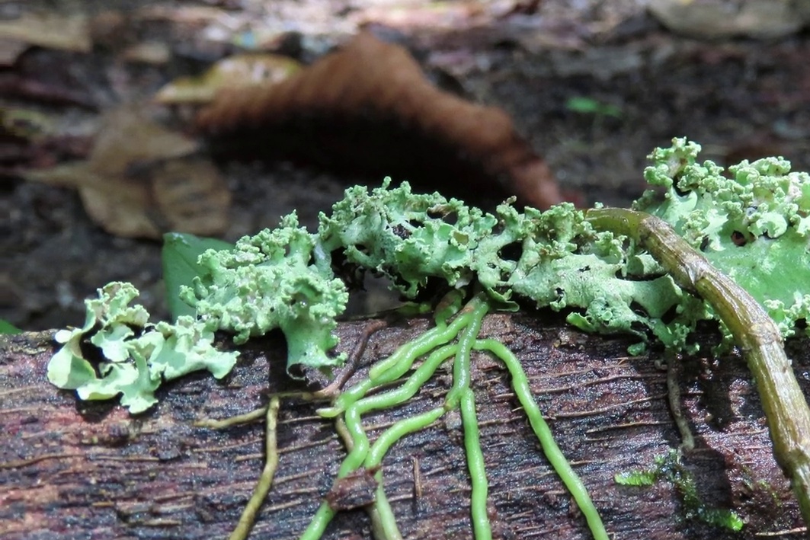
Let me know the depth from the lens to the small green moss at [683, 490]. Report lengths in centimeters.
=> 14.8 cm.
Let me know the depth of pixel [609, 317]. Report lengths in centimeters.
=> 15.4 cm.
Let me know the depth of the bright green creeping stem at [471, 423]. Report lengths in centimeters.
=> 14.8 cm.
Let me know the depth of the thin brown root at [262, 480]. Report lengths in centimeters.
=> 14.0 cm.
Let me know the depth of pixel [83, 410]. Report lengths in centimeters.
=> 14.1 cm.
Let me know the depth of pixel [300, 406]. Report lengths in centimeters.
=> 14.6 cm.
